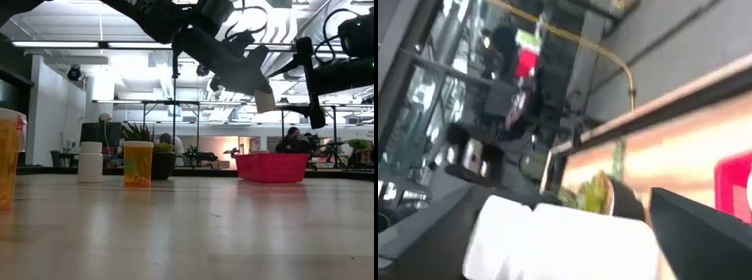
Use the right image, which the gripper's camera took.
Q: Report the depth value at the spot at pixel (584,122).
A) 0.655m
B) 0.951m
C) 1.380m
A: A) 0.655m
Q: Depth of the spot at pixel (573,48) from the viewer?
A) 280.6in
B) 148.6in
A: B) 148.6in
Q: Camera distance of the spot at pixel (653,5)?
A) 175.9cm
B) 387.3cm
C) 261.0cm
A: C) 261.0cm
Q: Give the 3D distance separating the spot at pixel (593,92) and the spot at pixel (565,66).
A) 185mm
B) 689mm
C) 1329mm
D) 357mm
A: B) 689mm
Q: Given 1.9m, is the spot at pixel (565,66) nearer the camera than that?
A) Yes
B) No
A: B) No
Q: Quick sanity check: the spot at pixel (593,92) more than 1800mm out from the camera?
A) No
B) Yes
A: B) Yes
